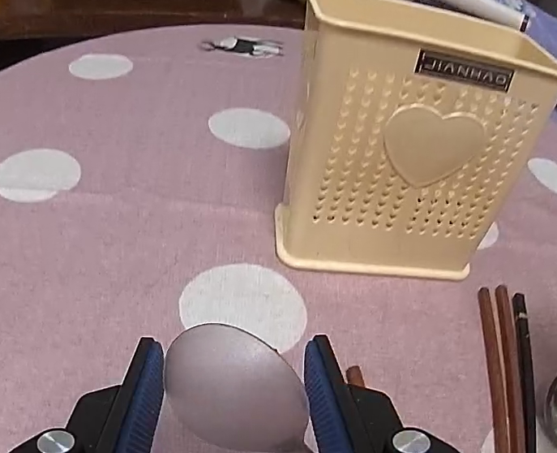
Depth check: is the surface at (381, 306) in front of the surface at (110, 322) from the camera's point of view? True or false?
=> false
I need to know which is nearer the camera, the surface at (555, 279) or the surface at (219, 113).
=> the surface at (555, 279)
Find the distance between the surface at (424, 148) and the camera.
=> about 250 mm
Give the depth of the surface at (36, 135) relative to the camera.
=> about 374 mm
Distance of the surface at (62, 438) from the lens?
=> about 74 mm
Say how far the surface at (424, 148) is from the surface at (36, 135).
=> about 305 mm
